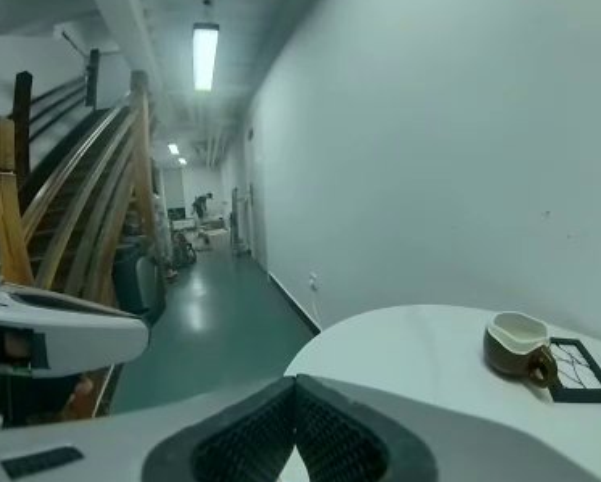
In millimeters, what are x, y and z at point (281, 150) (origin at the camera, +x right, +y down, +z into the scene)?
(-158, -751, 1970)

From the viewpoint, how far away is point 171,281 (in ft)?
8.961

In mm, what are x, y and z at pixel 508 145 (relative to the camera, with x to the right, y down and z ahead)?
(476, -227, 448)

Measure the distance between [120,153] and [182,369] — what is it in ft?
5.691

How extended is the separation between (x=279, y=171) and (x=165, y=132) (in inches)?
115.19

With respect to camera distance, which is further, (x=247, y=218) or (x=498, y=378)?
(x=247, y=218)

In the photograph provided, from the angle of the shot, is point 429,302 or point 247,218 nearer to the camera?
point 429,302

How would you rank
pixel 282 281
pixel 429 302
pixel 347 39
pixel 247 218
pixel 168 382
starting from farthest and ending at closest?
pixel 247 218, pixel 282 281, pixel 168 382, pixel 347 39, pixel 429 302

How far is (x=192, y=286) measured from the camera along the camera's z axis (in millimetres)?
2613

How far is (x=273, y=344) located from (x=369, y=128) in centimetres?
140.6

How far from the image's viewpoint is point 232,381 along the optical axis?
1.216 meters

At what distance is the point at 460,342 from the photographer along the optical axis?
352mm

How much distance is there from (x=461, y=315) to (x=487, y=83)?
0.556 metres

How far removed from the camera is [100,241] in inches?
50.06

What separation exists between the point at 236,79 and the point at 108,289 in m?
2.768

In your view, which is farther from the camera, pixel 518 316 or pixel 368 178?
pixel 368 178

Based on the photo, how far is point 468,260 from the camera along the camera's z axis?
58.2cm

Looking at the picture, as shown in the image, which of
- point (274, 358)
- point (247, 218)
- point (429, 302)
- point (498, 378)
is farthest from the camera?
point (247, 218)

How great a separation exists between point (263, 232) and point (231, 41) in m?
2.144

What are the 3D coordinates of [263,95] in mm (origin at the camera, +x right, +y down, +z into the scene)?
(-381, -1524, 2358)

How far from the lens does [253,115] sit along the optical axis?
110.70 inches

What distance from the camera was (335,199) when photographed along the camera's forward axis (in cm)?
123.4

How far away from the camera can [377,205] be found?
3.052 feet
